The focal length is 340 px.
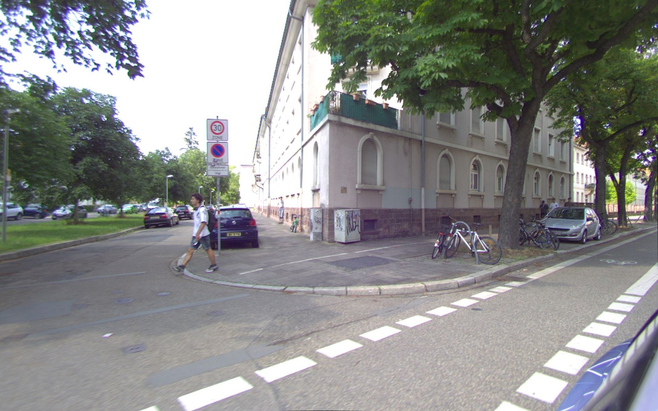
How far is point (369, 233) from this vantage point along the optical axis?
12.4 metres

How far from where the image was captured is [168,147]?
4871 centimetres

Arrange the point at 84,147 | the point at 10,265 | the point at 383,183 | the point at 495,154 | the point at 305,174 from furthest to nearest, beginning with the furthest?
1. the point at 84,147
2. the point at 495,154
3. the point at 305,174
4. the point at 383,183
5. the point at 10,265

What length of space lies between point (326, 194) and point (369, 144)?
2.59 m

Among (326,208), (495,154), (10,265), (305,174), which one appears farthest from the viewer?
(495,154)

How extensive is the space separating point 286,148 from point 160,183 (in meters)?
24.4

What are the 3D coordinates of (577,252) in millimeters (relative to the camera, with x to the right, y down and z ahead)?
(8080, 1576, 10879)

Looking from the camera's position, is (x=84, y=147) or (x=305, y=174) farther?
(x=84, y=147)

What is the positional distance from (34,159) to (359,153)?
14.6m

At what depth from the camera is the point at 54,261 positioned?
8.64m

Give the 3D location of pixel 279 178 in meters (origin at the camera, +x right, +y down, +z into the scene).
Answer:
(-3.66, -1.76, 27.46)

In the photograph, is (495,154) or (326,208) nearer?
(326,208)

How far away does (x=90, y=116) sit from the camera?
22468 millimetres

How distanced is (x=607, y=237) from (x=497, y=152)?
6430mm

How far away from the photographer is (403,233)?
1364cm

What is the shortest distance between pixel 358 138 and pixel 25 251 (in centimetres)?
1156

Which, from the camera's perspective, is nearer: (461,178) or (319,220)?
(319,220)

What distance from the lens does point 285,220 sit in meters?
22.8

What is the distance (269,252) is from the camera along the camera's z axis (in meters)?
9.61

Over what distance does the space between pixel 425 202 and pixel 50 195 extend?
2233cm

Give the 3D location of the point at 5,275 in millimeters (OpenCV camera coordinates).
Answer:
(-6517, 1458, 6960)

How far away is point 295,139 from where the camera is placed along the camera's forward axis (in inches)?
732

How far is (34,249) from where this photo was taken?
11.5 metres
